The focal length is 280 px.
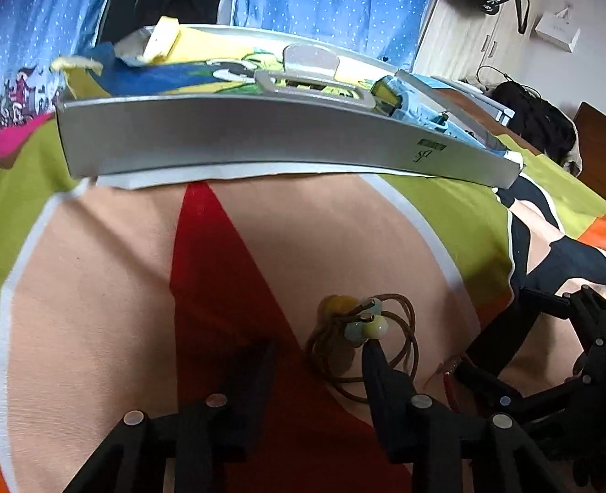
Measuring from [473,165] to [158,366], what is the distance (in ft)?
0.733

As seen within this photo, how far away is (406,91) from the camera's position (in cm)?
14.5

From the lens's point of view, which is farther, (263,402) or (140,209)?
(140,209)

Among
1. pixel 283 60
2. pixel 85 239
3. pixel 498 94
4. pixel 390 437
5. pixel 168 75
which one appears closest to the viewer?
pixel 390 437

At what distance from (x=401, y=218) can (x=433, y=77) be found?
1132 mm

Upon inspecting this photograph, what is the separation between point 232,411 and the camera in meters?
0.070

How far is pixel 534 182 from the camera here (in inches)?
11.75

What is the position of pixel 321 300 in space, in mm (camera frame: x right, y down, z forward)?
(8, 24, 126)

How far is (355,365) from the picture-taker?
4.90 inches

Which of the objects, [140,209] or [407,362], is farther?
[407,362]

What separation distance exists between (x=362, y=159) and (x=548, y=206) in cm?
35.6

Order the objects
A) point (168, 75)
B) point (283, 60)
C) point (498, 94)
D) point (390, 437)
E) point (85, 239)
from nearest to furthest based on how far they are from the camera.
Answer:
point (390, 437) → point (85, 239) → point (283, 60) → point (168, 75) → point (498, 94)

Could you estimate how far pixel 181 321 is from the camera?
0.094 metres

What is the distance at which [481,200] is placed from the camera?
189 millimetres

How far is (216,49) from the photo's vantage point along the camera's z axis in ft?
0.788

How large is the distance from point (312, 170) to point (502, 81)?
134.5 cm

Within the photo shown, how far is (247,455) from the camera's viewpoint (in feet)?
0.194

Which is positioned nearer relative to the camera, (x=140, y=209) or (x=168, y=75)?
(x=140, y=209)

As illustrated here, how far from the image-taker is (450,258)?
15.5cm

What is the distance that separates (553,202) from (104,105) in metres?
0.497

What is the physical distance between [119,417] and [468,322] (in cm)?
19.0

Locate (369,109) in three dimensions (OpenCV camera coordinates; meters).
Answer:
(0.032, -0.069, 0.126)

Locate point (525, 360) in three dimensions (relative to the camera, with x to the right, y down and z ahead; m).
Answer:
(0.170, 0.083, 0.152)
